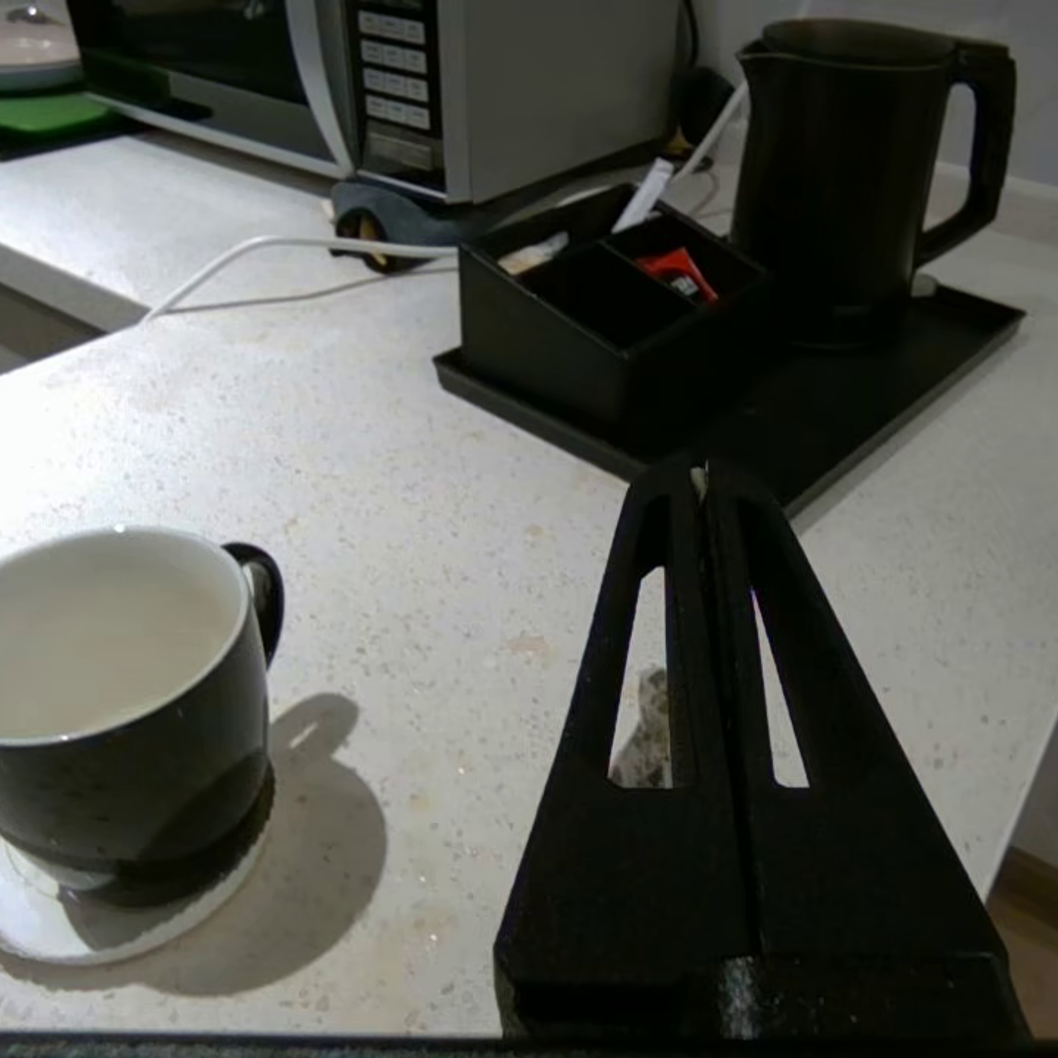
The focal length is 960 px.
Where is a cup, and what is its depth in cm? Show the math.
Position in the image: (93, 692)
Opposite edges: (82, 532), (88, 869)
Size in the image = sqrt((88 - 82)**2 + (869 - 532)**2) = 337 px
Real size ~ 10.2 cm
Depth = focal length * real size / size in the image = 960 * 10.2 / 337 = 29.1 cm
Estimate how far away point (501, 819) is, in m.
0.345
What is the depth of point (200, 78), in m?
0.837
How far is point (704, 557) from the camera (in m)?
0.109
